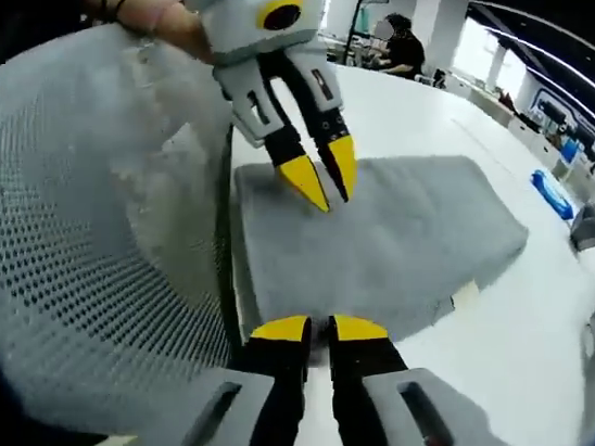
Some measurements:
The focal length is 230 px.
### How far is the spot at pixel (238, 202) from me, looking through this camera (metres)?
0.210

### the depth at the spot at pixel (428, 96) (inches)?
25.9

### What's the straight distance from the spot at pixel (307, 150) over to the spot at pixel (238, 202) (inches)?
4.7

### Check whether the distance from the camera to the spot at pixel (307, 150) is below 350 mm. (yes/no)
yes

